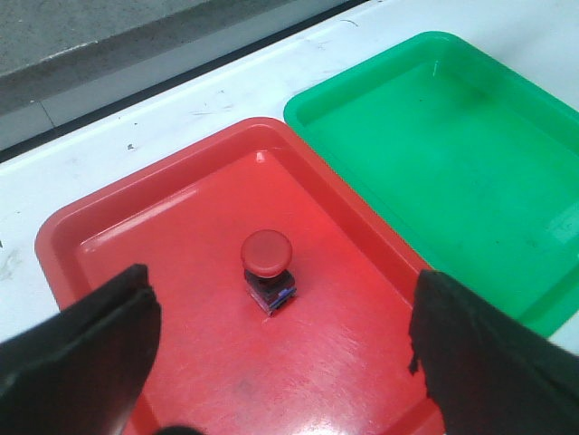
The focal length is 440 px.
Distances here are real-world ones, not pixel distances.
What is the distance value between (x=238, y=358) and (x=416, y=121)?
32.1 centimetres

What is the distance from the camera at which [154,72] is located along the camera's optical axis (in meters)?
0.523

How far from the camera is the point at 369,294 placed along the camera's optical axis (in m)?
0.380

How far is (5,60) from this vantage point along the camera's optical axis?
43.0cm

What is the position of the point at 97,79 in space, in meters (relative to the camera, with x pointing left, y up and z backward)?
(0.206, 0.126, -0.478)

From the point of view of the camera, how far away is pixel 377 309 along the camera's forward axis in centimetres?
37.2

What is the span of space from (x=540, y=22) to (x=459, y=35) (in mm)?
124

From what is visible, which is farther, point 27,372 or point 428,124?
point 428,124

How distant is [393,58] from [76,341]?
1.735 feet

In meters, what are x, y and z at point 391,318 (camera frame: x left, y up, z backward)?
(-0.083, -0.100, -0.367)

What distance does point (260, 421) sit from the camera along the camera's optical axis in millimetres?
324

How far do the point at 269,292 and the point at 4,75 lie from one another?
0.323 m

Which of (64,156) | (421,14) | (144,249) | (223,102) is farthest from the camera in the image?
(421,14)

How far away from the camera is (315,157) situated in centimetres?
43.8

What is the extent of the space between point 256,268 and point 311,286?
0.090 m

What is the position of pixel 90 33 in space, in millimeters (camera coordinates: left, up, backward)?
(204, 167, -457)

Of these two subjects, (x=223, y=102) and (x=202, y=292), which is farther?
(x=223, y=102)

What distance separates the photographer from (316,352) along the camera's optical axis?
352 mm

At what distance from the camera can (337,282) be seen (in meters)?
0.387

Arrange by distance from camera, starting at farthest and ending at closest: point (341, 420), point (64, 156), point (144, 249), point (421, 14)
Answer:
point (421, 14), point (64, 156), point (144, 249), point (341, 420)

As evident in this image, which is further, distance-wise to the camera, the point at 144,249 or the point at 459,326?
the point at 144,249

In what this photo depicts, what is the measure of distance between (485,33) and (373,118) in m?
0.237

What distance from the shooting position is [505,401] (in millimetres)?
77
